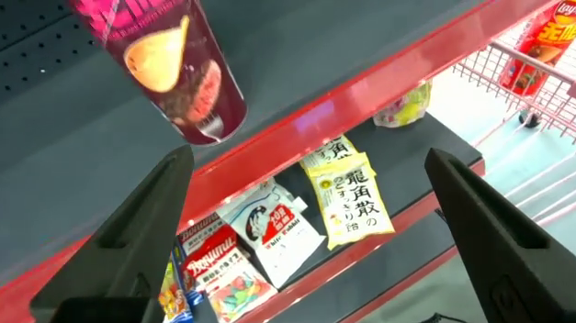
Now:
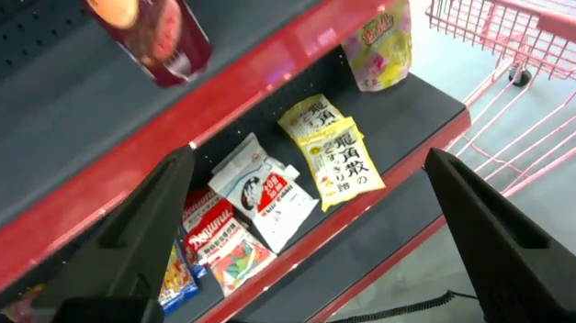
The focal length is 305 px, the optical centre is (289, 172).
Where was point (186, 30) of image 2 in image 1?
[224, 93]
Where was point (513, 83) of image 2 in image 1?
[524, 126]
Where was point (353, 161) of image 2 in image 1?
[363, 200]
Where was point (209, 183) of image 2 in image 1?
[214, 207]
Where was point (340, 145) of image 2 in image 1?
[351, 182]
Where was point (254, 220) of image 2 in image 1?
[257, 251]
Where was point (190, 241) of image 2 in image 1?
[189, 267]
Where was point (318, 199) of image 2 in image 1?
[324, 236]
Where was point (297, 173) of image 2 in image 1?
[305, 206]
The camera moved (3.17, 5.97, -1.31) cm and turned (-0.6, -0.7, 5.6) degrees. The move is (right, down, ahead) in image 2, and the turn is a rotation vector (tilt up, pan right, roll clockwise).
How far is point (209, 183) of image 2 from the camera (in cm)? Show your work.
Match in image 1: (214, 207)
Lens distortion: small
With the camera's turn undone = (214, 207) rotated by (0.6, 0.7, -5.6) degrees = (222, 211)
Parallax in y = 211 - 183 = 28 px
Pixels from centre = 211 - 172 = 39 px
Depth = (focal length * move down - pixels from centre * move ahead) / parallax = (305 * 5.97 - 39 * (-1.31)) / 28 = (1820.85 - (-51.09)) / 28 = 1871.94 / 28 = 66.9 cm
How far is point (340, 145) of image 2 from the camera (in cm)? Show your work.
Match in image 1: (351, 182)
Lens distortion: small
With the camera's turn undone = (351, 182) rotated by (0.6, 0.7, -5.6) degrees = (355, 173)
Parallax in y = 173 - 145 = 28 px
Pixels from centre = 173 - 172 = 1 px
Depth = (focal length * move down - pixels from centre * move ahead) / parallax = (305 * 5.97 - 1 * (-1.31)) / 28 = (1820.85 - (-1.31)) / 28 = 1822.16 / 28 = 65.1 cm
